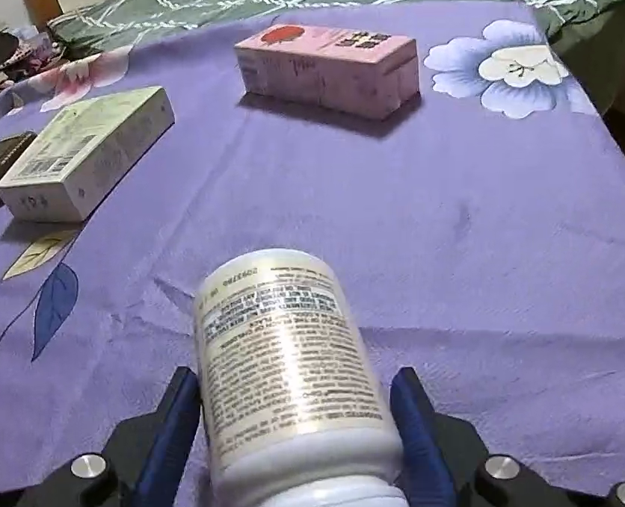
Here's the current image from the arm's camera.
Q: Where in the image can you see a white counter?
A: no white counter in view
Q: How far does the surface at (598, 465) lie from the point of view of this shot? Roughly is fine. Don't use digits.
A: four inches
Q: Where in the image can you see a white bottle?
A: (302, 420)
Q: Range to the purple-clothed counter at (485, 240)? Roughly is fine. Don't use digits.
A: seven inches
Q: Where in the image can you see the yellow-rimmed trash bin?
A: not in this picture
